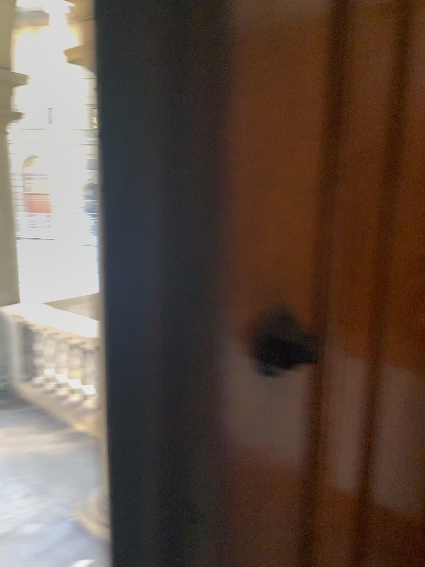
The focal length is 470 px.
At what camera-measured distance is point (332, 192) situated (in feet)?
1.42

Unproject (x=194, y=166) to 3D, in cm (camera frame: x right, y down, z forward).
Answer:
(-1, -7, 31)

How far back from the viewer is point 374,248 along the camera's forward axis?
22.9 inches

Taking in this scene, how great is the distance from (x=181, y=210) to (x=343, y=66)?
21 cm

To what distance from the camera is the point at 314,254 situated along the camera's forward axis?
0.43 m

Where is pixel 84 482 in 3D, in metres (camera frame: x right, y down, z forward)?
(-1.01, 1.62, 3.72)

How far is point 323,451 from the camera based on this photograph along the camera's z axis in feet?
1.59

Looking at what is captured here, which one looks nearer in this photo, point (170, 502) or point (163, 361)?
point (163, 361)

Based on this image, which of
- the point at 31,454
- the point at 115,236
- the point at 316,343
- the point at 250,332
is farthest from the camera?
the point at 31,454

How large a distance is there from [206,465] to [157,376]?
75 millimetres

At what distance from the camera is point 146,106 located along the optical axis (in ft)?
1.01

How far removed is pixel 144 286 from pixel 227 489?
0.59 ft

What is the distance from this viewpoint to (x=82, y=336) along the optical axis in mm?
4805

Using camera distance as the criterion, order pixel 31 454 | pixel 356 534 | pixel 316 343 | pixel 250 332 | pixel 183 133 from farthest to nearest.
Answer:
pixel 31 454 → pixel 356 534 → pixel 316 343 → pixel 250 332 → pixel 183 133

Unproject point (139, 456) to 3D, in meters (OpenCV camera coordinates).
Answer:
(-0.05, 0.13, 0.35)

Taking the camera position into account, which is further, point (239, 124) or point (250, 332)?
point (250, 332)

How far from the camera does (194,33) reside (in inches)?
11.6

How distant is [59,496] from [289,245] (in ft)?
12.4

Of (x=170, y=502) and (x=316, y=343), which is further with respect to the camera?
(x=316, y=343)

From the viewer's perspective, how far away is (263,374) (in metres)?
0.38

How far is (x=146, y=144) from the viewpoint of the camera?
0.31 meters

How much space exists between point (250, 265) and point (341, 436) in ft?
1.13

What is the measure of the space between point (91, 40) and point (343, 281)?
1.07 ft
